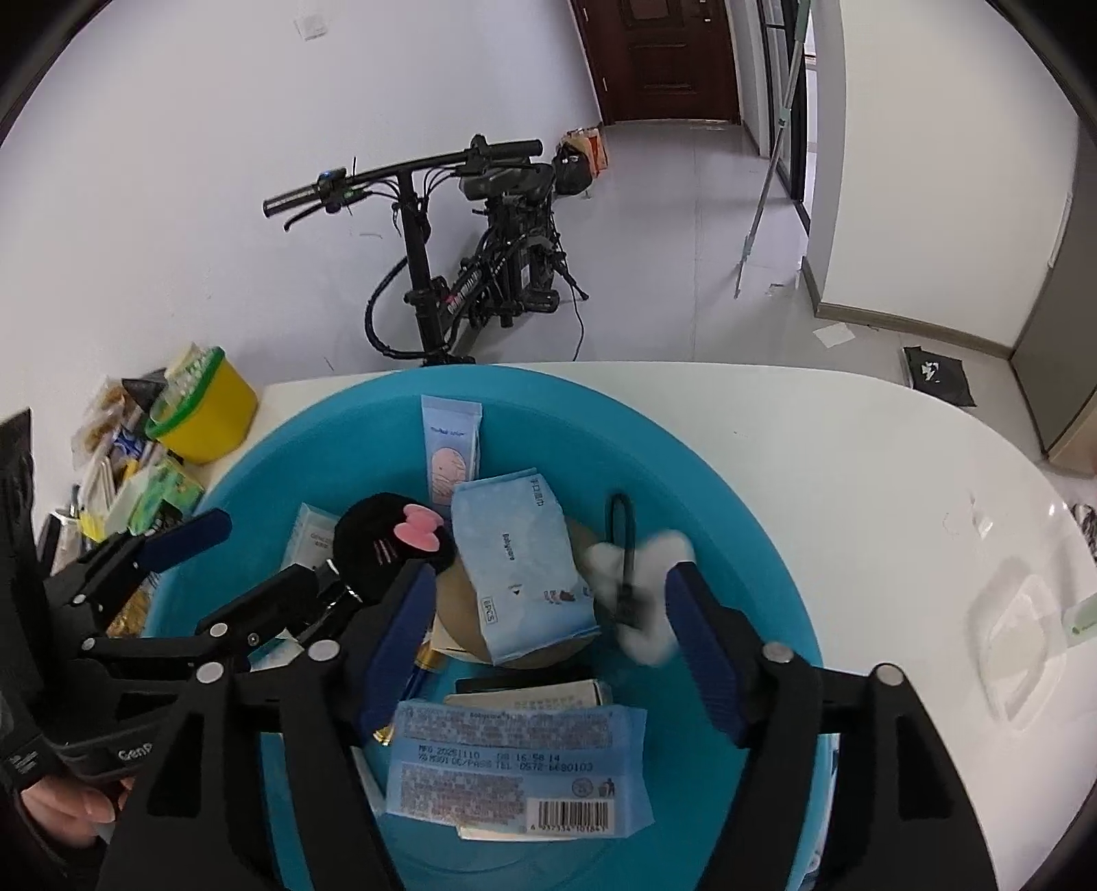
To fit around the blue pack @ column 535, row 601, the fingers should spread 0.038 m.
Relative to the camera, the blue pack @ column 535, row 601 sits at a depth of 0.137 m.
